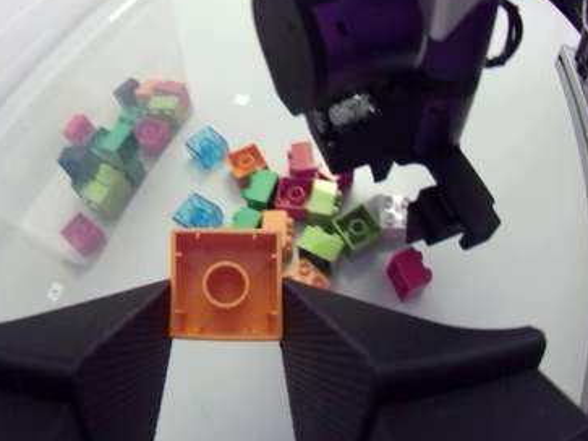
shallower of the surface at column 211, row 73 and the container at pixel column 29, row 72 = The container at pixel column 29, row 72.
shallower of the surface at column 347, row 138 and the surface at column 31, row 49 = The surface at column 347, row 138.
shallower of the surface at column 295, row 8 and the surface at column 300, row 256 = The surface at column 295, row 8.
shallower of the surface at column 281, row 412 and the surface at column 486, row 201 = The surface at column 486, row 201.
distance between the surface at column 300, row 256 and the container at pixel column 29, row 72 = 35 cm.
true distance the surface at column 486, row 201 to the surface at column 31, row 49 = 45 cm.
